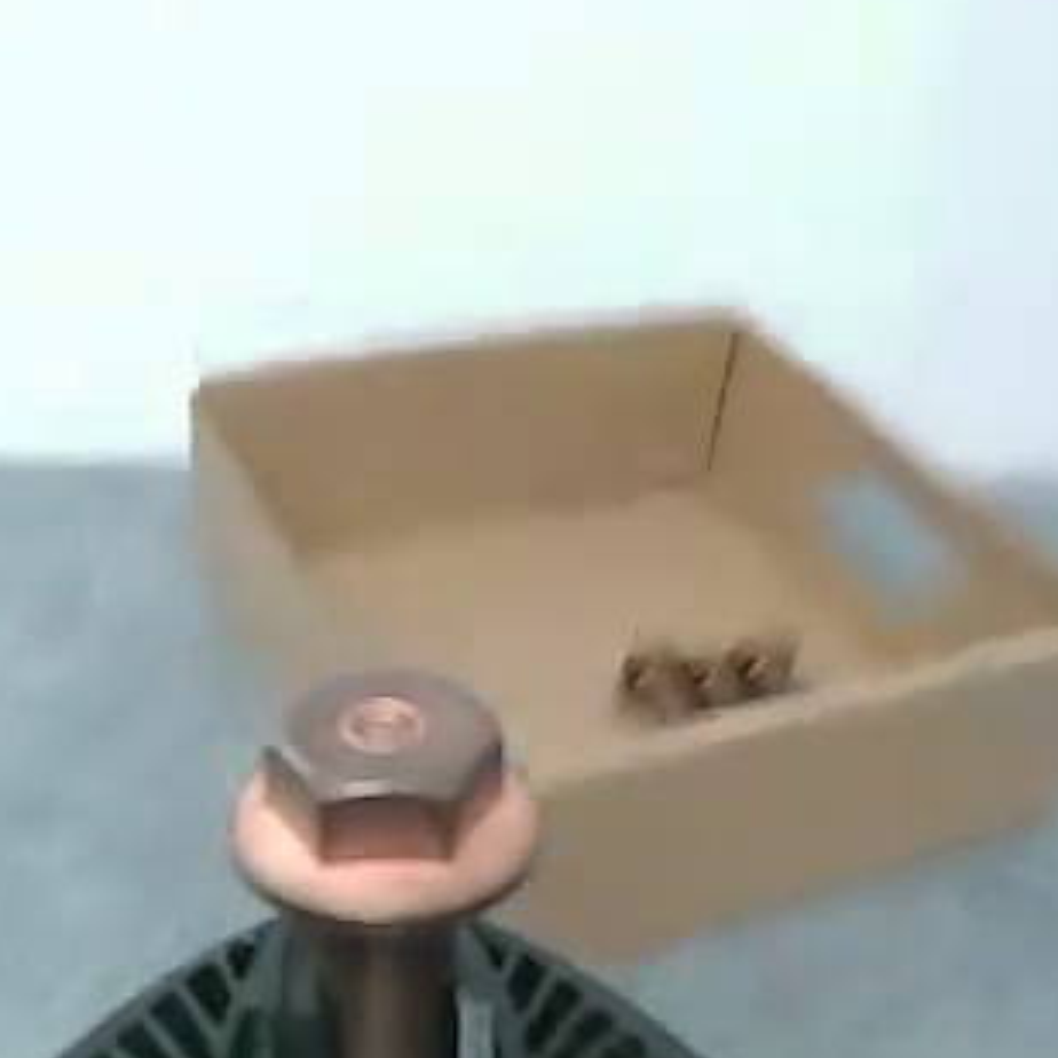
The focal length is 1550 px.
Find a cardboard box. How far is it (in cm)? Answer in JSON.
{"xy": [492, 510], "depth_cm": 51.4}
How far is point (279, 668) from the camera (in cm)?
42.2
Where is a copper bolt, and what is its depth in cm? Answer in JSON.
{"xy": [386, 819], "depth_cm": 10.2}
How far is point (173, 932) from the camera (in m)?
0.36
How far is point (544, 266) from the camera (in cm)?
52.1
